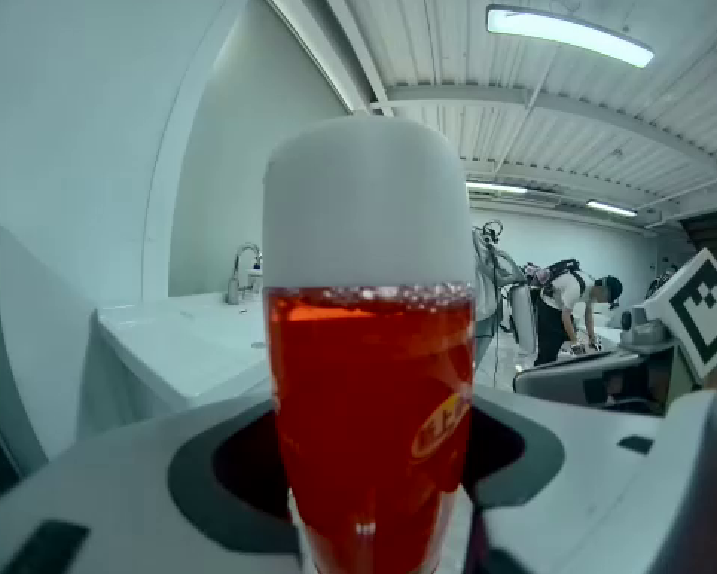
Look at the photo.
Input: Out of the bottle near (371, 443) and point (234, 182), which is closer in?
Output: The bottle near (371, 443)
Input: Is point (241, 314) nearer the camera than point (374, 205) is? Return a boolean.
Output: False
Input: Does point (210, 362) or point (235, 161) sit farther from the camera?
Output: Point (235, 161)
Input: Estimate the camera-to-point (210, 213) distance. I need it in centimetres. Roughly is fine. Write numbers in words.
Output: Eighty-seven centimetres
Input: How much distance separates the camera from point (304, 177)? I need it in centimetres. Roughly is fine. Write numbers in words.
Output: Six centimetres
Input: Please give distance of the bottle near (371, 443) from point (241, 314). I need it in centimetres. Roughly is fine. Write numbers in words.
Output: Eighty-three centimetres
